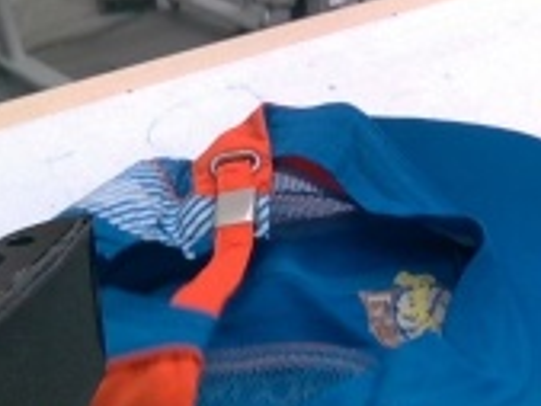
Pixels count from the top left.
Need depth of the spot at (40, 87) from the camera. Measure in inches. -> 65.7 inches or so.
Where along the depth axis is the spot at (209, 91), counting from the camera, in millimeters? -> Roughly 403 millimeters.
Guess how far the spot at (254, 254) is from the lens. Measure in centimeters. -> Close to 27.2 centimeters.
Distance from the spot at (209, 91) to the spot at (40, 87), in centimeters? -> That's roughly 138.1 centimeters.
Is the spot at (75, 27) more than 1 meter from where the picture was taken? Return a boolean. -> True
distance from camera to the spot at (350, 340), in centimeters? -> Somewhere near 23.6 centimeters.
